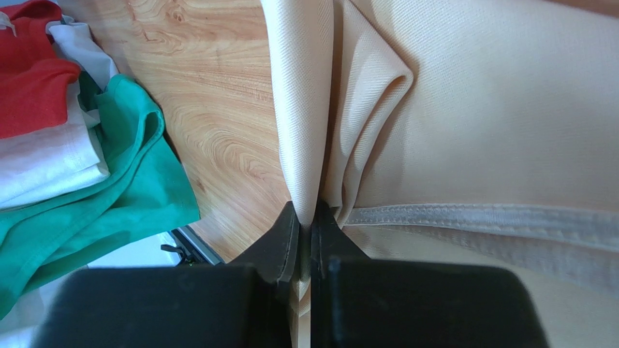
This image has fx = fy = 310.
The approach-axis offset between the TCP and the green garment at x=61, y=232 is 0.057 meters.
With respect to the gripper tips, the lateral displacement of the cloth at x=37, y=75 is 0.241 meters to the left.
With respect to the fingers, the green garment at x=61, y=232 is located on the left.
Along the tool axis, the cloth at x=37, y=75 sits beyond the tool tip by 0.162 meters.
